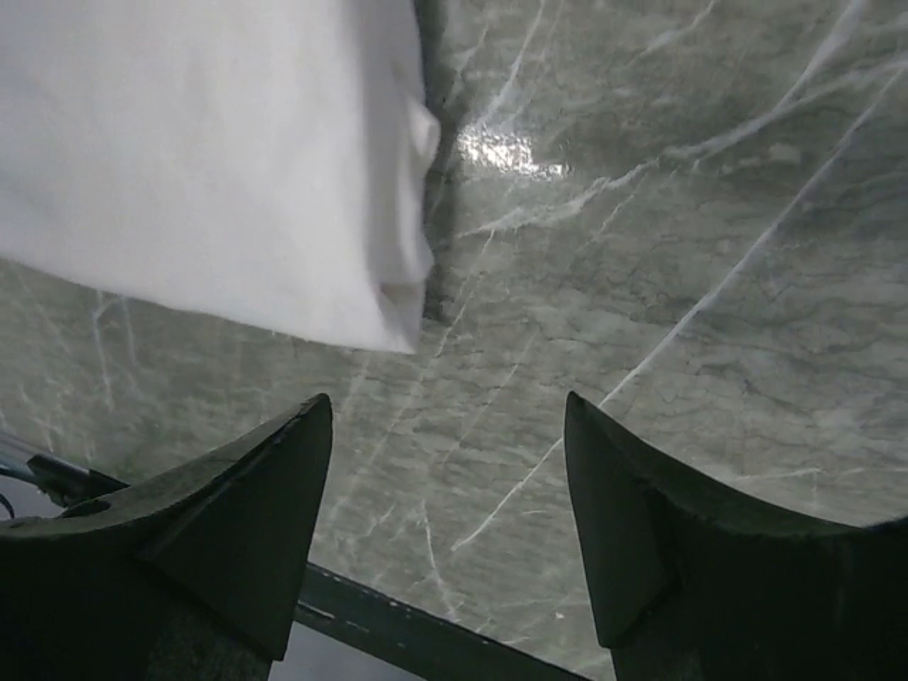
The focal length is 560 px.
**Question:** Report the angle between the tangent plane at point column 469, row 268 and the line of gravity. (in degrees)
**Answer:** 90

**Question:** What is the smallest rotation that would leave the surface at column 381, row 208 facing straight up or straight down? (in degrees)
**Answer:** 63

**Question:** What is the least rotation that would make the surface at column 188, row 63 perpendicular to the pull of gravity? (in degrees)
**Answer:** 13

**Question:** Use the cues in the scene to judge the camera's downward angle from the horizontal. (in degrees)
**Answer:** 47

